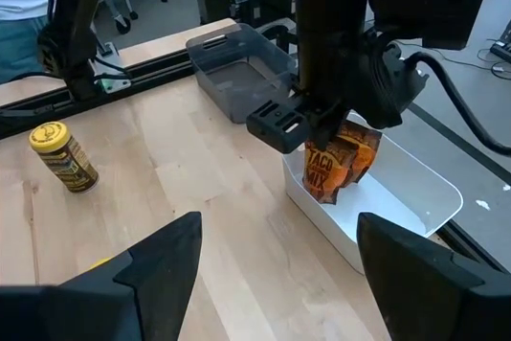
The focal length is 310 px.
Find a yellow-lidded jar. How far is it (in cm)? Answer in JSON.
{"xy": [54, 144], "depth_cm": 40.2}
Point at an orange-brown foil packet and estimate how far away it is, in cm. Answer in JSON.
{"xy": [337, 167], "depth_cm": 37.9}
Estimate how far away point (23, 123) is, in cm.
56.0
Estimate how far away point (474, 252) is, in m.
0.371
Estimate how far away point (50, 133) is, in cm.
40.7
